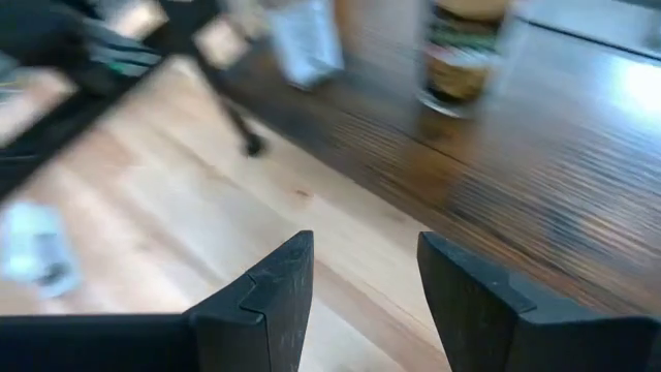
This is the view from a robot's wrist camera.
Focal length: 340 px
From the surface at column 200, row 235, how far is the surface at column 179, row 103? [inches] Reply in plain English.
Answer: Between the surface at column 200, row 235 and the surface at column 179, row 103, the distance is 8.4 inches.
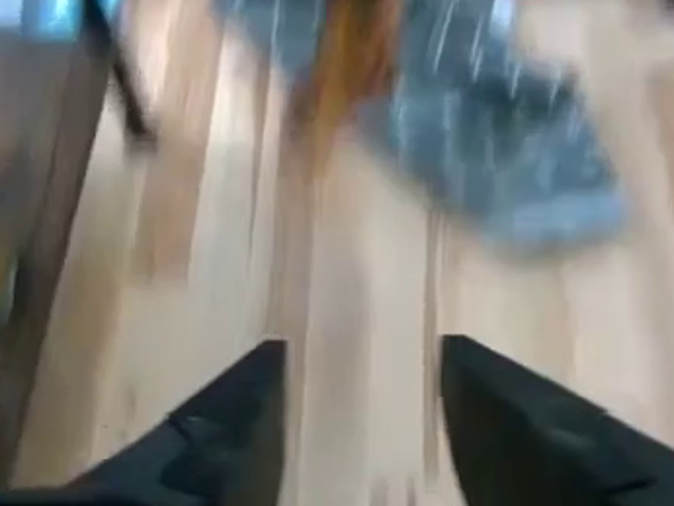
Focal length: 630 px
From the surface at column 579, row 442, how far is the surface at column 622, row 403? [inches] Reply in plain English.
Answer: Between the surface at column 579, row 442 and the surface at column 622, row 403, the distance is 15.6 inches.
